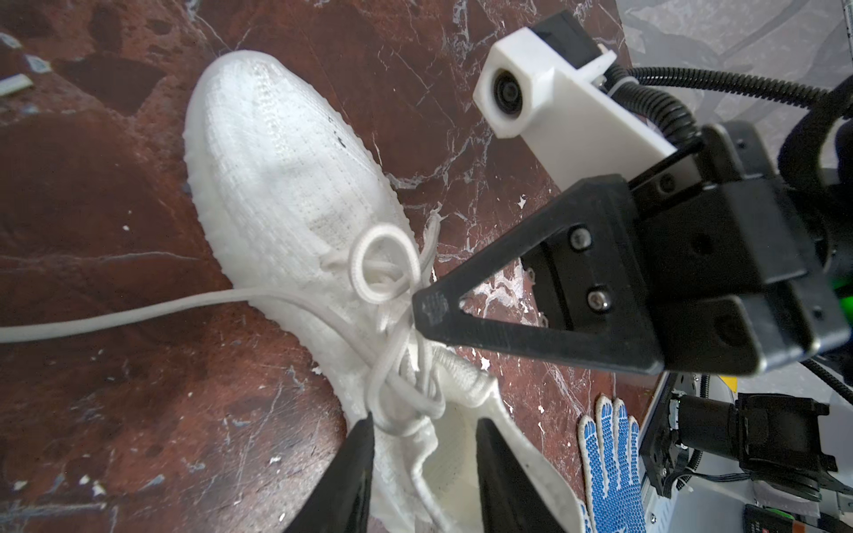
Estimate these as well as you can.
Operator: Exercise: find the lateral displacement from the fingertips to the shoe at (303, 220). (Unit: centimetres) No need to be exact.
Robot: left by 5 centimetres
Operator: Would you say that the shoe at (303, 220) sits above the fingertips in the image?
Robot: yes
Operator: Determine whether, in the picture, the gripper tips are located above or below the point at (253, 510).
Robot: above
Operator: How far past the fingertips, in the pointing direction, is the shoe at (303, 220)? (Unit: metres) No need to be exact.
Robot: 0.07 metres
